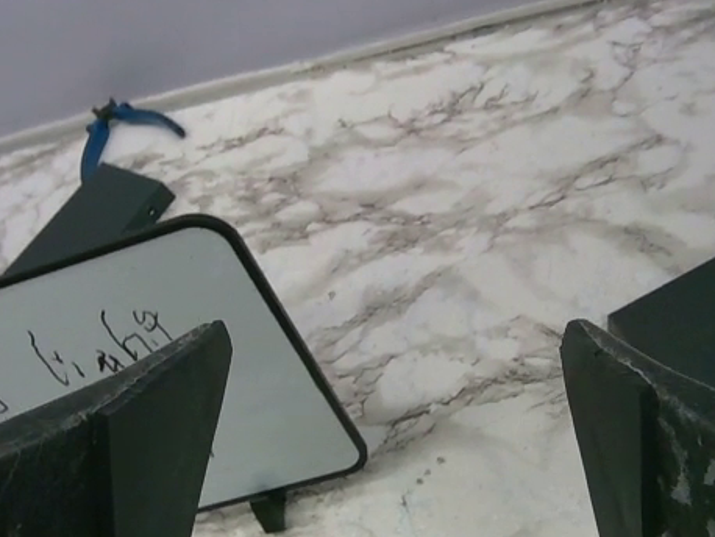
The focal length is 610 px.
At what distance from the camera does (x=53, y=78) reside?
757 millimetres

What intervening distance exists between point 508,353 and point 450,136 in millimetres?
226

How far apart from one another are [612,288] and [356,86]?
35.2cm

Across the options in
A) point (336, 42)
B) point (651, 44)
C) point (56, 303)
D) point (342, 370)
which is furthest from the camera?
point (336, 42)

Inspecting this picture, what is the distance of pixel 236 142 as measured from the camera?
2.158 ft

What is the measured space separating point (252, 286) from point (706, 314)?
11.02 inches

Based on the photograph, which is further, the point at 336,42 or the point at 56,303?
the point at 336,42

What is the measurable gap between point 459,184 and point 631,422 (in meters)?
0.442

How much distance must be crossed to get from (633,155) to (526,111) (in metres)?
0.108

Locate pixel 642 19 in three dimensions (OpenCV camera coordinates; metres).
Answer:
(0.275, -0.241, 0.560)

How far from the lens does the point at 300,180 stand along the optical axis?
1.952ft

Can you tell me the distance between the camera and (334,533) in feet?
1.330

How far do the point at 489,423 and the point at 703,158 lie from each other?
270mm

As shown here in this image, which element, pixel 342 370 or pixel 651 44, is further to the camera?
pixel 651 44

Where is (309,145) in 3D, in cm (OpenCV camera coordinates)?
(-4.7, -12.3, 61.8)

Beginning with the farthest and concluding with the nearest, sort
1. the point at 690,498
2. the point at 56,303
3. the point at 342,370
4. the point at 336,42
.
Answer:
the point at 336,42
the point at 342,370
the point at 56,303
the point at 690,498

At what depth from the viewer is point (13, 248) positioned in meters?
0.685

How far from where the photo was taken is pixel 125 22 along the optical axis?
0.687 metres

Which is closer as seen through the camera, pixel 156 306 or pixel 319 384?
pixel 156 306

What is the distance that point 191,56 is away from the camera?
72.2 cm

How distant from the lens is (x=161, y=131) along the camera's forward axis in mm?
714

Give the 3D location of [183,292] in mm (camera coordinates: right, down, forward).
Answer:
(-85, 12, 312)

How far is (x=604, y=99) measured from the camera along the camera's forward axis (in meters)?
0.523
